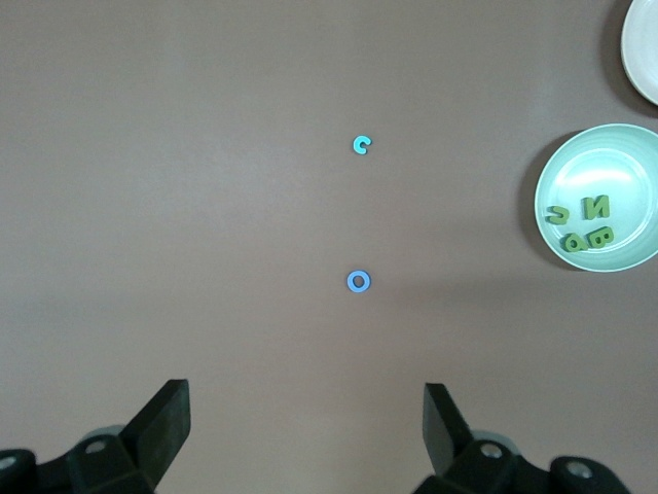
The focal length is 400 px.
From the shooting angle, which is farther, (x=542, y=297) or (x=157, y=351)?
(x=157, y=351)

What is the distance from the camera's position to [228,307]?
61.2 cm

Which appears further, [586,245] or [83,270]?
[83,270]

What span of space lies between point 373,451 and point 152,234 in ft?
1.586

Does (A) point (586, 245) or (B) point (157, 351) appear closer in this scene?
(A) point (586, 245)

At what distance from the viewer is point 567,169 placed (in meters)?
0.548

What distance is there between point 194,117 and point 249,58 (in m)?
0.115

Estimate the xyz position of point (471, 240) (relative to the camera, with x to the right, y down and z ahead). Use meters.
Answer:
(0.201, -0.016, 0.576)

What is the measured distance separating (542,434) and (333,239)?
0.440 meters

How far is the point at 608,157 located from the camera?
543mm

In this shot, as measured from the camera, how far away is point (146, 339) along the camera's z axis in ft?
2.061

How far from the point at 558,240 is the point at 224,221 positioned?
1.584 feet

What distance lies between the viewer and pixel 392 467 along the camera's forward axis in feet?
2.074

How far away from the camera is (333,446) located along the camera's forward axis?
633mm

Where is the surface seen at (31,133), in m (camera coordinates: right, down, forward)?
(-0.453, -0.178, 0.595)

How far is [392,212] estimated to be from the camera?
578mm

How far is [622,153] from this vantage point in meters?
0.539
